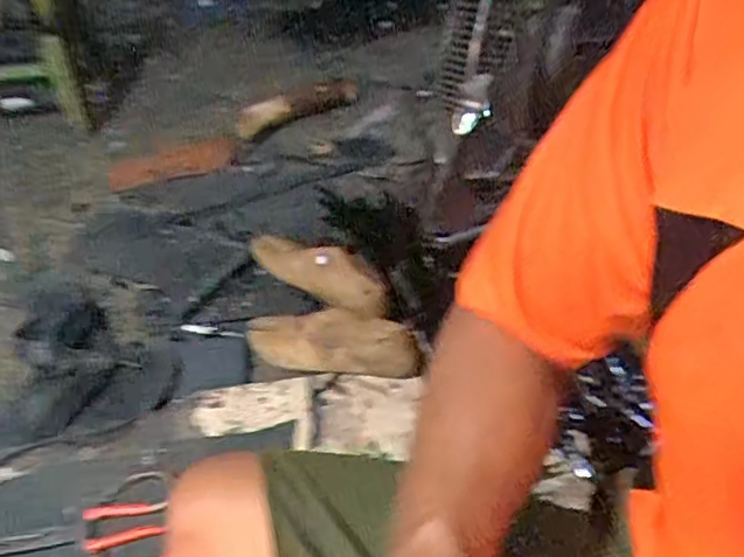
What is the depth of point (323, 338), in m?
0.805
